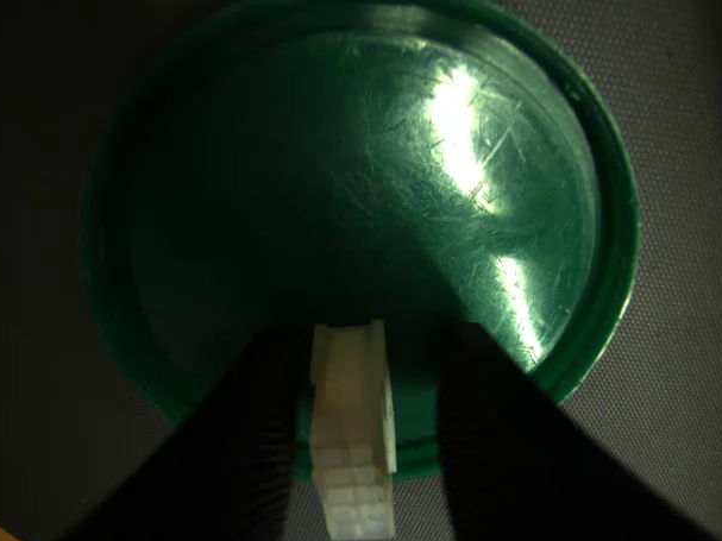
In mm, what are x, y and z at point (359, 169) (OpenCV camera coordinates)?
(0, -17, 124)

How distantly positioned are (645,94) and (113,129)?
0.092m

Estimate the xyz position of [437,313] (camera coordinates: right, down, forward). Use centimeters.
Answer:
(1.4, 0.8, 13.6)

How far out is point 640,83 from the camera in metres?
0.125

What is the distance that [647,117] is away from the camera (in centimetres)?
12.8

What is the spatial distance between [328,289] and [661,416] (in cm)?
8.0

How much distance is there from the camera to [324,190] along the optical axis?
125 mm

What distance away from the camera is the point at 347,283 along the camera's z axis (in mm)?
132

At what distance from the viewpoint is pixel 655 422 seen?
15.8cm

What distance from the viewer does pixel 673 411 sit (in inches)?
6.17

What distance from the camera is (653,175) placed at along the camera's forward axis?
0.133 m

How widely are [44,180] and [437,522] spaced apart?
0.365 ft

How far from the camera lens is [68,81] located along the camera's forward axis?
0.121 m

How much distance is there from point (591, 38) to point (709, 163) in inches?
1.31
